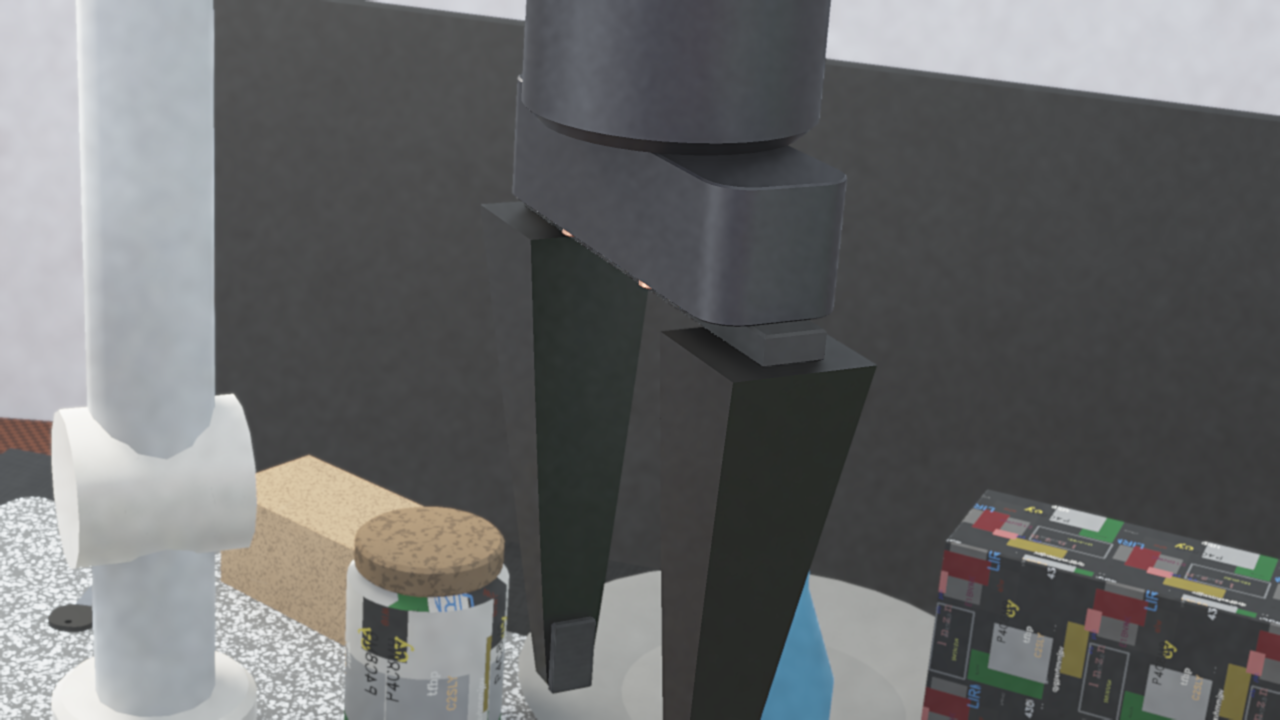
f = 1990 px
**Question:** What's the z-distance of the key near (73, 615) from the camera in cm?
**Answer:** I'd estimate 106.7 centimetres.

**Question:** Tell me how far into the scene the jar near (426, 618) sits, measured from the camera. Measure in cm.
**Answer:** It's 91.4 centimetres away.

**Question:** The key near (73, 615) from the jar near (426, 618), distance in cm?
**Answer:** The distance is about 25.7 centimetres.

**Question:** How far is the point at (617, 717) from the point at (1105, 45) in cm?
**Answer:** Estimated: 261.3 centimetres.

